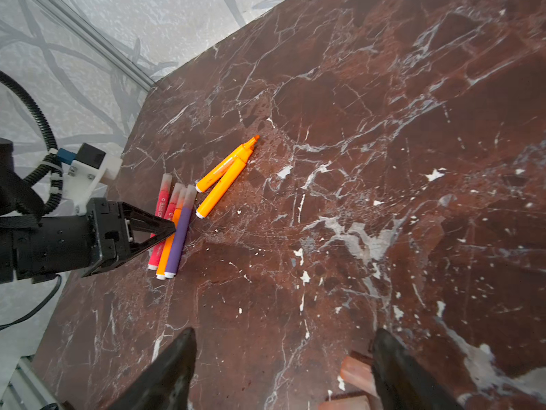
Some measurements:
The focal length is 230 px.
[request] If this picture were projected onto a screen, which side would the purple pen at (190, 194) be on for the audience in front: right or left?
[reply] left
[request] To close the sideways distance to the bare orange pen at (229, 168), should the arm shift left or right as seen by the wrist camera?
[reply] left
